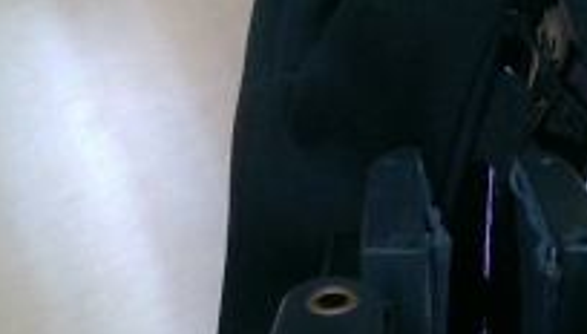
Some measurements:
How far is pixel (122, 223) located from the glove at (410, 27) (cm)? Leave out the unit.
12.7
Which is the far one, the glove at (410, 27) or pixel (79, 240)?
pixel (79, 240)
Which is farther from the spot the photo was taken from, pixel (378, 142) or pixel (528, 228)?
pixel (378, 142)
